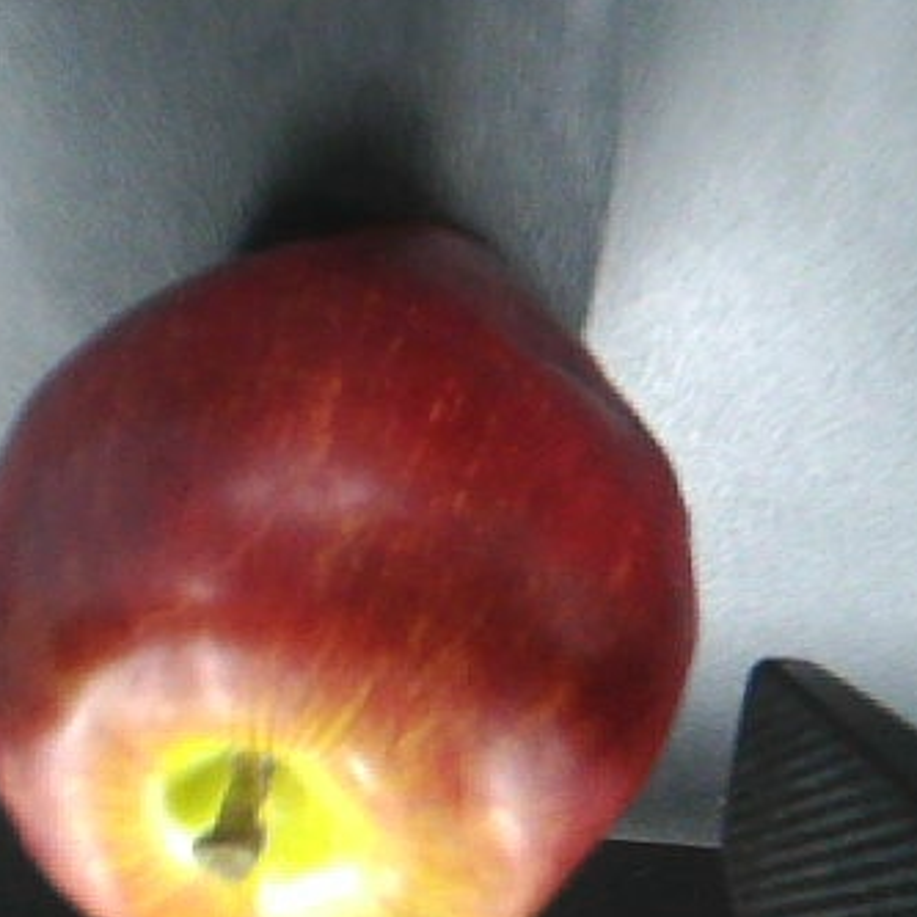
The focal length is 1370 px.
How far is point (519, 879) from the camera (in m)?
0.126
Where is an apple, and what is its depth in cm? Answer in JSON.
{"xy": [331, 590], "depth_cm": 11.5}
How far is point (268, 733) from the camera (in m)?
0.119
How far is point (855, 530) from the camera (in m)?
0.195
